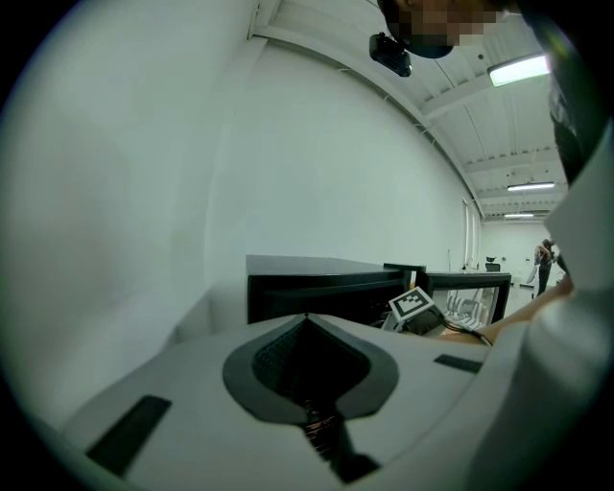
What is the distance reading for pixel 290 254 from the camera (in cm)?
69.6

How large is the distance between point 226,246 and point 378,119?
1565 millimetres

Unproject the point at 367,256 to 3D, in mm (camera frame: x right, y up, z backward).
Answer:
(400, -80, -907)

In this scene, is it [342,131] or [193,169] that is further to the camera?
[342,131]

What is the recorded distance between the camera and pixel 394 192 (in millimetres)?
1024

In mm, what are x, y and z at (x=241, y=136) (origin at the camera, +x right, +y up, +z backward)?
(-326, 538, -587)

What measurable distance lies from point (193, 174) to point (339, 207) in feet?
2.486

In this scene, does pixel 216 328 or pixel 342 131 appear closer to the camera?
pixel 216 328

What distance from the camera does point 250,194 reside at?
2.034 feet

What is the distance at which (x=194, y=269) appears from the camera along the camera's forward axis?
51.4 cm

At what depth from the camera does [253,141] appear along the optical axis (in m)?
0.613

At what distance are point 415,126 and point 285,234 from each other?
7.143 ft

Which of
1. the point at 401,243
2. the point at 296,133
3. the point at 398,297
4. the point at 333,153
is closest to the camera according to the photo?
the point at 398,297

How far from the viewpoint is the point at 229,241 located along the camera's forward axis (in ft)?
1.934

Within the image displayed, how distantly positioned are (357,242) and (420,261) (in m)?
0.884

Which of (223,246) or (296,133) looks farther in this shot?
(296,133)

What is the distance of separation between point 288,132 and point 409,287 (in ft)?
2.934

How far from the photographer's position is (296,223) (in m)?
0.712

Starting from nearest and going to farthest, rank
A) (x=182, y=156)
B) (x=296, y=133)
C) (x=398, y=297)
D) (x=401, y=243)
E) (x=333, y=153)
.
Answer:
(x=398, y=297), (x=182, y=156), (x=296, y=133), (x=333, y=153), (x=401, y=243)

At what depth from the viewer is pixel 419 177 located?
1.214m

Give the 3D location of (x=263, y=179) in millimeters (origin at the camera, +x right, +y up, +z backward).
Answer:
(-207, 308, -641)

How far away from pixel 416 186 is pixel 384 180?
1.791 ft

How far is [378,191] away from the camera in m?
0.946
